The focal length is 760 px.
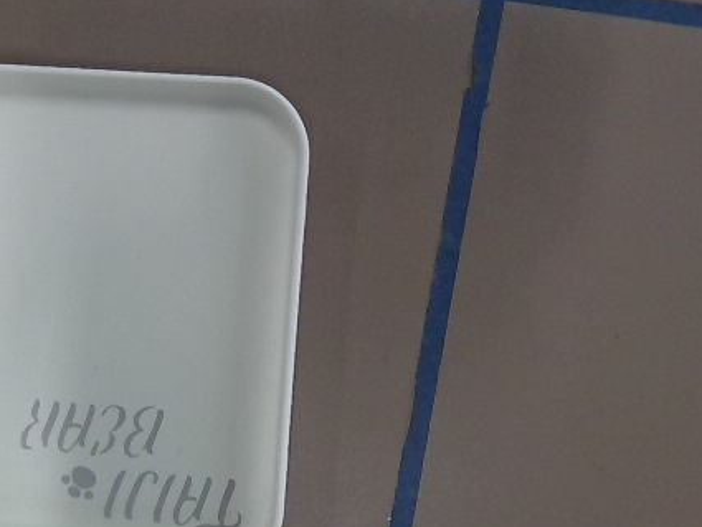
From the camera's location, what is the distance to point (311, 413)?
34.4 centimetres

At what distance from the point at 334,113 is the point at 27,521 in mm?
235

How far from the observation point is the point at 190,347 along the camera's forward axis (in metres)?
0.341

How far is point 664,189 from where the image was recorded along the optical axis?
0.346m

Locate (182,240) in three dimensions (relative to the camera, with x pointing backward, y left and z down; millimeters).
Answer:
(-340, 76, -10)

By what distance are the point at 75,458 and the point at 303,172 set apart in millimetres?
168

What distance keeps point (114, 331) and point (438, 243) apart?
15.2 centimetres

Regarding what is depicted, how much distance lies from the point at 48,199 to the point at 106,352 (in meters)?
0.075

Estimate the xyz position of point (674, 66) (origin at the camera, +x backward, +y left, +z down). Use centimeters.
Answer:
(-34.5, -14.0, -8.5)

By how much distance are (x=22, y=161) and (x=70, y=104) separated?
1.33 inches

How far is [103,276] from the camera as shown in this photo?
340mm

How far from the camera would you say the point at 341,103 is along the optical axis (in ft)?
1.122

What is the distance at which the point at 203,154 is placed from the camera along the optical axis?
33.9 cm

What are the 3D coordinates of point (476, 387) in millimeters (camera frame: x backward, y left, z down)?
(-346, -56, 56)

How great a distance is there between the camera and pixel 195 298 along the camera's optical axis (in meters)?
0.341

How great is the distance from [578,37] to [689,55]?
4.8 cm

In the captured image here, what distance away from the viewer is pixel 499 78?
13.53 inches

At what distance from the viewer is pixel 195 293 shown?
34.1cm
